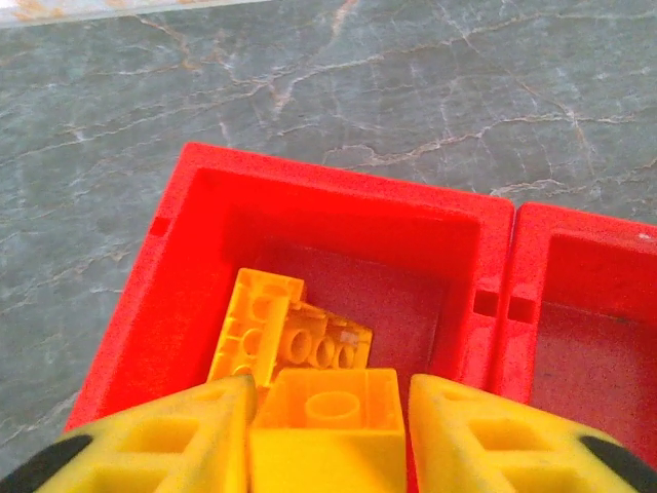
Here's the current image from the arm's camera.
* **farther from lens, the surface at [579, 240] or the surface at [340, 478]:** The surface at [579, 240].
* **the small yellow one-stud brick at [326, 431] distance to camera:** 8cm.
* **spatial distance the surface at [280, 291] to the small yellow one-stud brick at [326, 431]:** 10cm.
